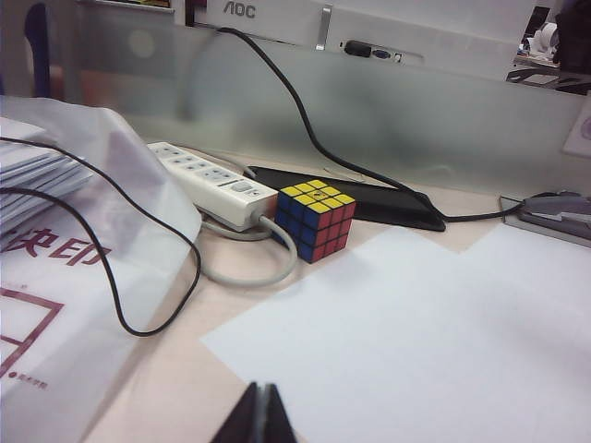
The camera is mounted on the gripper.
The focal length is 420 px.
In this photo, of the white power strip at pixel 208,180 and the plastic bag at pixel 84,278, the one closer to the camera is the plastic bag.
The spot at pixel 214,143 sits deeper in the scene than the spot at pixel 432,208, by 85 millimetres.
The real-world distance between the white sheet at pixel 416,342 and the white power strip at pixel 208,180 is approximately 257 millimetres.
